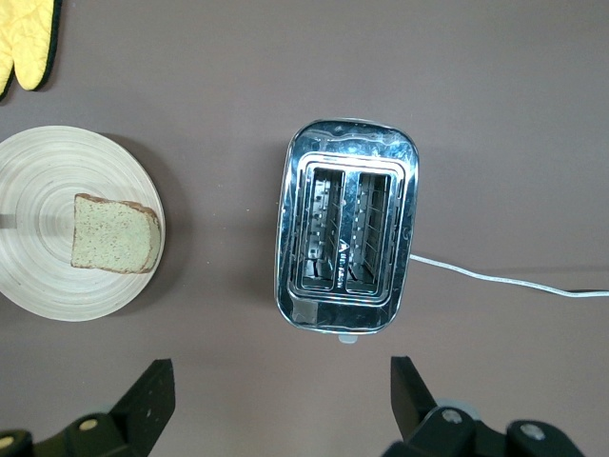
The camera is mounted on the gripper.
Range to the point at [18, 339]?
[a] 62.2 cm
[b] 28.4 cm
[a]

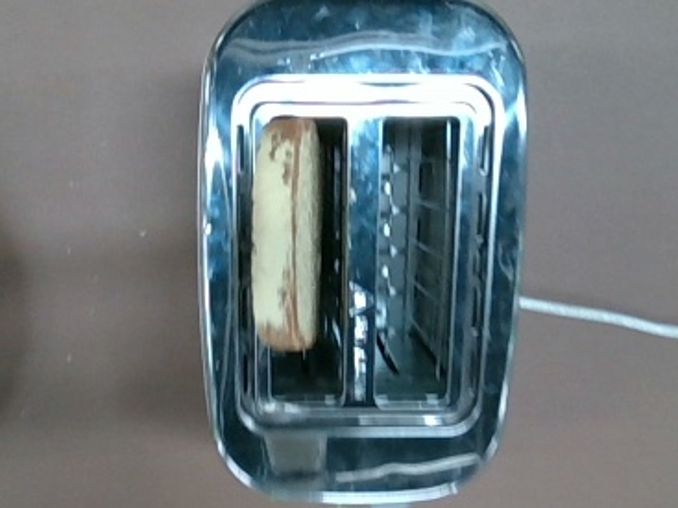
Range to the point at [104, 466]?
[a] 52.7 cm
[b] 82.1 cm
[a]

